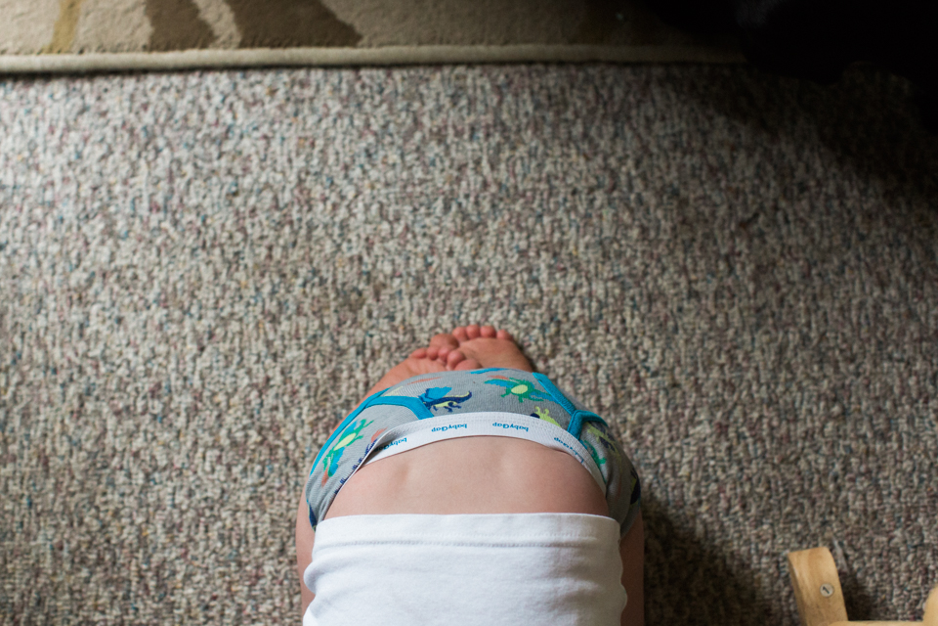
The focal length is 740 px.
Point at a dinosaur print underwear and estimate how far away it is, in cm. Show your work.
Pixel: (472, 418)
Opposite edges: (337, 429), (618, 444)
Size in pixels = √((618 - 337)² + (444 - 429)²) = 281 px
True size ≈ 18.5 cm
Depth = focal length × true size / size in pixels = 740 × 18.5 / 281 = 48.7 cm
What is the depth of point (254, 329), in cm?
63.3
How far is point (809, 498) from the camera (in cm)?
61.0
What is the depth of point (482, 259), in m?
0.652
